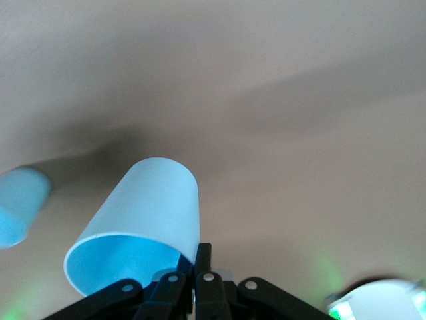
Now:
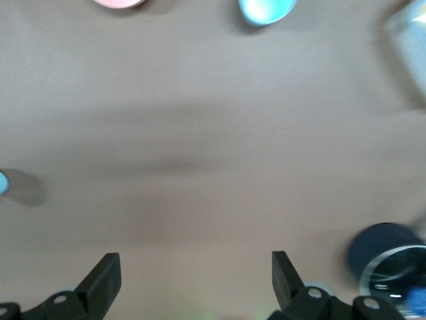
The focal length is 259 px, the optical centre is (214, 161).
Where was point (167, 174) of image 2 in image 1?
[290, 119]
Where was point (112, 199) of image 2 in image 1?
[204, 174]
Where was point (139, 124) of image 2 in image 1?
[234, 39]
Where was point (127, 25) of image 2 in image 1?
out of view
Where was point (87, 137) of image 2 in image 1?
[144, 87]
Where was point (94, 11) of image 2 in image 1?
out of view
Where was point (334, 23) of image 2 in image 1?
out of view
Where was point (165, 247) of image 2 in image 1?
[289, 219]
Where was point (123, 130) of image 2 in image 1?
[206, 59]
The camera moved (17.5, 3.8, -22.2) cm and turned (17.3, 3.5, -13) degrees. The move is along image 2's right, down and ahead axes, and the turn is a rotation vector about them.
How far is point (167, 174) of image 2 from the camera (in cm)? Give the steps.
Same point in image 1: (290, 119)
Lens distortion: small
With the camera's turn undone = (290, 119) rotated by (-17.3, -3.5, 13) degrees = (272, 214)
Parallax in x = 272 - 167 = 105 px
Pixels from centre = 272 - 214 = 58 px
Depth = (focal length * move right - pixels from centre * move ahead) / parallax = (259 * 17.5 - 58 * (-22.2)) / 105 = (4532.5 - (-1287.6)) / 105 = 5820.1 / 105 = 55.4 cm
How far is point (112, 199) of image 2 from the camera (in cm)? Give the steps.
Same point in image 1: (204, 174)
Lens distortion: small
With the camera's turn undone = (204, 174) rotated by (-17.3, -3.5, 13) degrees = (175, 251)
Parallax in x = 175 - 112 = 63 px
Pixels from centre = 175 - 214 = -39 px
Depth = (focal length * move right - pixels from centre * move ahead) / parallax = (259 * 17.5 - (-39) * (-22.2)) / 63 = (4532.5 - 865.8) / 63 = 3666.7 / 63 = 58.2 cm
